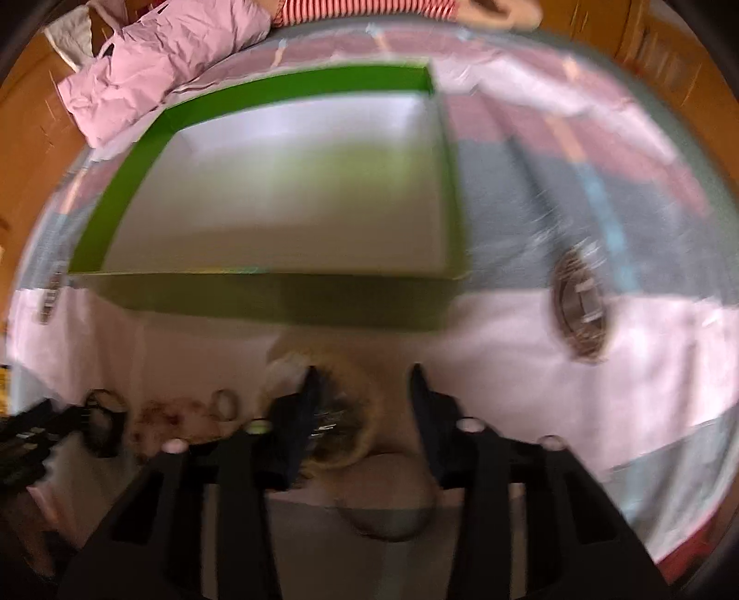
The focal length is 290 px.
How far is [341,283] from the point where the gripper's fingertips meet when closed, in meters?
0.048

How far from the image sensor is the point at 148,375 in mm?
168

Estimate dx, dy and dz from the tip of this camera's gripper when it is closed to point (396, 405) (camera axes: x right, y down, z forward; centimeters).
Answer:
(1.7, 2.2, 2.3)

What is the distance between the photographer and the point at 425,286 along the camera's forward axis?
0.355 feet

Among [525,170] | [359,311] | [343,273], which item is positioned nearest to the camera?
[343,273]

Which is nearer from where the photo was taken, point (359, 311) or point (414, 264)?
point (359, 311)

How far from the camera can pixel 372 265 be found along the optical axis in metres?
0.184

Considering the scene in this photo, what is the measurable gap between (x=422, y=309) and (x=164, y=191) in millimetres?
288

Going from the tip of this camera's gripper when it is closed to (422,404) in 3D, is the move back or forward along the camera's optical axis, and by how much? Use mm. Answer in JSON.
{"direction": "back", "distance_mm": 36}

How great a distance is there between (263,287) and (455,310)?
0.369ft

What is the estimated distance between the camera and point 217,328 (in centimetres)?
17.8

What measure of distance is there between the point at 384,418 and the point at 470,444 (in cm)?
8.7

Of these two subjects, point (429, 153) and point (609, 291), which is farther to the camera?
point (429, 153)

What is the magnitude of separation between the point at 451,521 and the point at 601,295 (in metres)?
0.192

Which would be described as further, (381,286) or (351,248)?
(351,248)

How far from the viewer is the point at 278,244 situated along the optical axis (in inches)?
7.79

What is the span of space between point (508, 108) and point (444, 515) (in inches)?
15.72

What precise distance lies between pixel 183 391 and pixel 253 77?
0.482 metres

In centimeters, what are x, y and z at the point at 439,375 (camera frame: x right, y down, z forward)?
(4.4, 4.3, 15.7)

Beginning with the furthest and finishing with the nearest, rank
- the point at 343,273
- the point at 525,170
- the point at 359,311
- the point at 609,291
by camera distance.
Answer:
the point at 525,170 → the point at 609,291 → the point at 359,311 → the point at 343,273

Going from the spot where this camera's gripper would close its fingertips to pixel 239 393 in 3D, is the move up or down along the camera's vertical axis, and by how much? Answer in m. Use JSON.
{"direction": "down", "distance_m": 0.022}

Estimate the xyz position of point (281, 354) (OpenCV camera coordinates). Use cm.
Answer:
(-5.1, 3.3, 16.8)

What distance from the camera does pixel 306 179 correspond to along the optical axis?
221 millimetres

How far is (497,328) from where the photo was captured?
0.536 ft

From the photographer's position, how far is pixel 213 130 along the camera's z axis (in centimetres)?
23.4

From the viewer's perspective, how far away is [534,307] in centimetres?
16.6

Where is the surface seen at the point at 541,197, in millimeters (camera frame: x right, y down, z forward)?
(139, -82, 182)
